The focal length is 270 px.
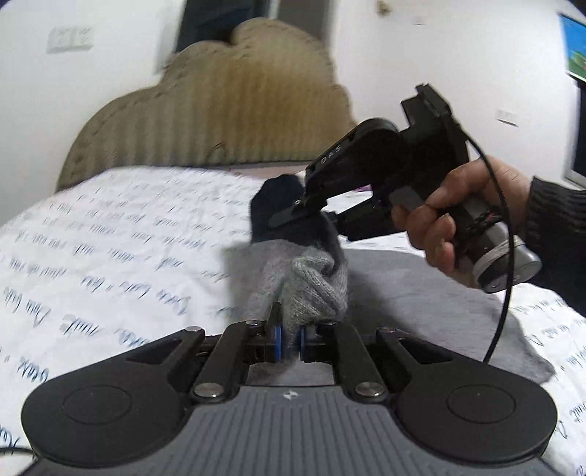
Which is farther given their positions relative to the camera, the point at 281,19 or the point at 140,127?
the point at 281,19

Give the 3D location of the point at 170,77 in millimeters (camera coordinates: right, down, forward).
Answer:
(-452, -614, 819)

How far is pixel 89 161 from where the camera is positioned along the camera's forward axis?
2.315 feet

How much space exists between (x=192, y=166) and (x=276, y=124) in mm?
529

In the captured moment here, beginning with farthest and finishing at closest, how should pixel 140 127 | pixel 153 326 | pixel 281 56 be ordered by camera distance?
pixel 281 56 > pixel 140 127 > pixel 153 326

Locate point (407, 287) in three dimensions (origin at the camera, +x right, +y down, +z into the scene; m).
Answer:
(0.146, 0.059, 0.316)

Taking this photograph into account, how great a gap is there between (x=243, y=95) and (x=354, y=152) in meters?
1.109

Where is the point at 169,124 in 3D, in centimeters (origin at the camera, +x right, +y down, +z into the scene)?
(-45.4, -43.5, 88.6)

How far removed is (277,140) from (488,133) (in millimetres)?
1625

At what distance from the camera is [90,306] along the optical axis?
0.197 metres

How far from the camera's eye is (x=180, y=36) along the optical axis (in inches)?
32.98

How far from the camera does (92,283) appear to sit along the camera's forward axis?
0.225 metres

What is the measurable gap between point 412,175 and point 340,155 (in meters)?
0.058

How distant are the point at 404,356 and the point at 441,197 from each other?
136 mm

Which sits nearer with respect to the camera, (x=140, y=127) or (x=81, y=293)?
(x=81, y=293)

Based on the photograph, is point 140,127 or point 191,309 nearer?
point 191,309

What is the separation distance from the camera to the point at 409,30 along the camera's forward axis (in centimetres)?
168.5

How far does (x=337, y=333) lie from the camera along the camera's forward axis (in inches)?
3.68

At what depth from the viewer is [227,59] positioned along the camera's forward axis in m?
0.952

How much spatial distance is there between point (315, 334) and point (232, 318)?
0.142 meters

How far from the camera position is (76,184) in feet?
2.270

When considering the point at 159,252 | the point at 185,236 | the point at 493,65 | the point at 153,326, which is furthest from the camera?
the point at 493,65

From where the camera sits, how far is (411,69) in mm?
1812
